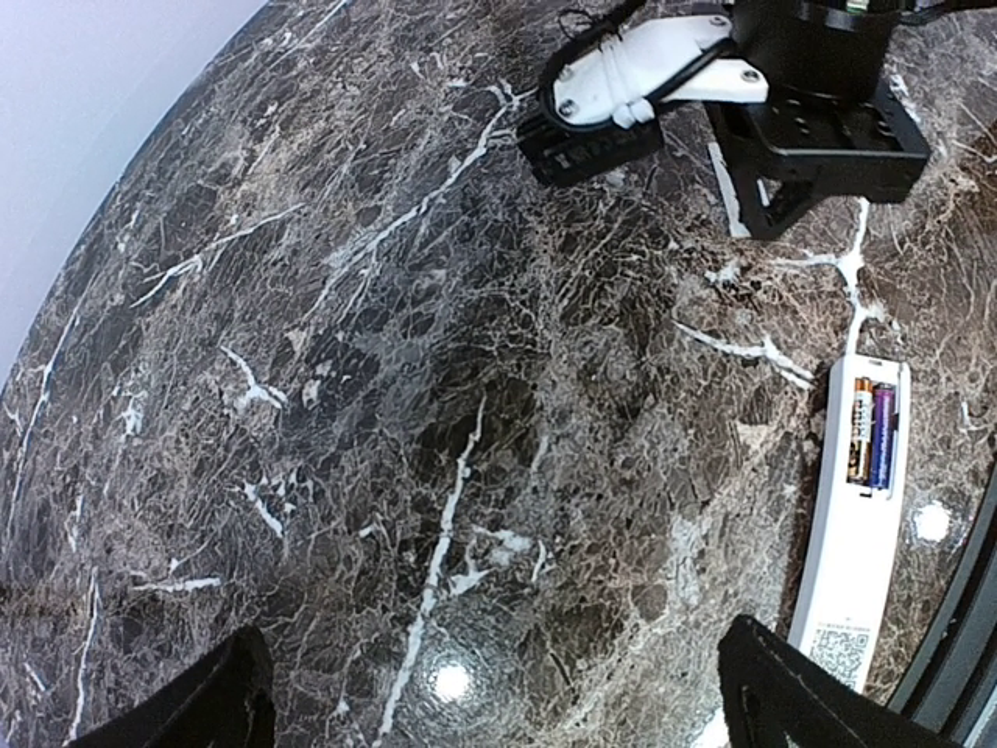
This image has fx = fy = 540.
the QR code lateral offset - right by 5 inches
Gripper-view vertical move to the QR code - down
